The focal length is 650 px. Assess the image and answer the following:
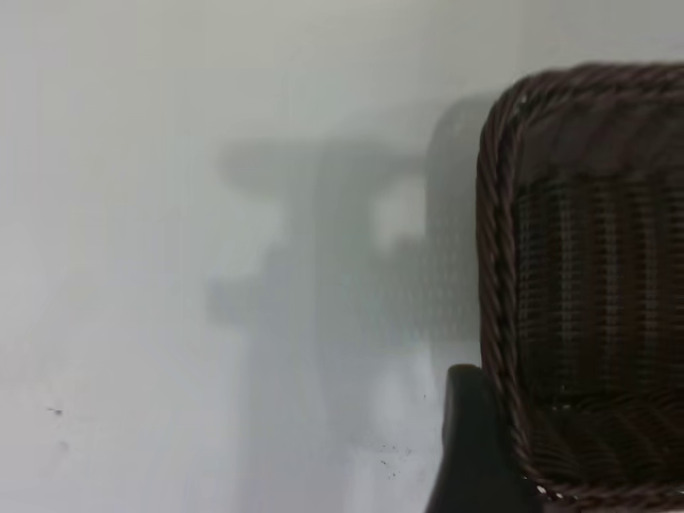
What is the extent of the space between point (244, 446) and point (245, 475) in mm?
18

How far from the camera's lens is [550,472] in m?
0.303

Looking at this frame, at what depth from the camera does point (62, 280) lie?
0.387 m

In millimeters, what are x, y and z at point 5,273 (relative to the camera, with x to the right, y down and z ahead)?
(-200, 5, 385)

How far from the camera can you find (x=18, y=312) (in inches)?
15.25

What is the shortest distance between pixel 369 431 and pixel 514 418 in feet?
0.400

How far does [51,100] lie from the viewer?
0.379m

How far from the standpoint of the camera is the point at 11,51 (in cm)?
37.6

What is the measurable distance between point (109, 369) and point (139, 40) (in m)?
0.193

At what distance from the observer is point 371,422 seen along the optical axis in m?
0.397

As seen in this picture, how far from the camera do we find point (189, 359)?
0.392 metres

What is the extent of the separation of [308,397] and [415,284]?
0.094 m

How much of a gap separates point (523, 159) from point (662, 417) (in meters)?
0.158

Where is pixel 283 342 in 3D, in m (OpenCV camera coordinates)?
(-0.039, 0.047, 0.393)

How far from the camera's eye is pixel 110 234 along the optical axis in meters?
0.386

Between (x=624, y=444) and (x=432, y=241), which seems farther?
(x=432, y=241)

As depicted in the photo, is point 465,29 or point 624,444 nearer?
point 624,444

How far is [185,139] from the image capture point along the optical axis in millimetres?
383

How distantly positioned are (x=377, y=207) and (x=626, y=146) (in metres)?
0.138

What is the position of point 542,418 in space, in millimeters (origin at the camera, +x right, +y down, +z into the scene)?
(107, 86, 365)
